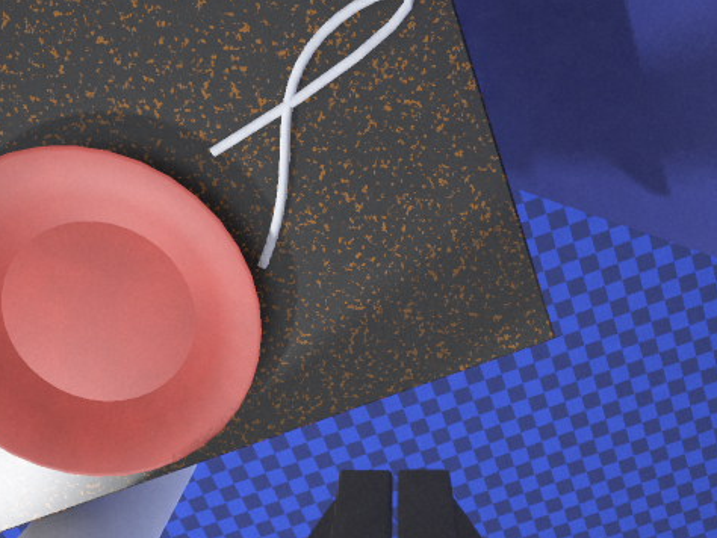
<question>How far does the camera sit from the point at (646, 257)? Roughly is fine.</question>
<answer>It's about 130cm away.</answer>
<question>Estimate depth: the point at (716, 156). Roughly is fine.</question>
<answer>38cm or so.</answer>
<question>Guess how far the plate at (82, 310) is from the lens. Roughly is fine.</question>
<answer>I'd say 37cm.</answer>
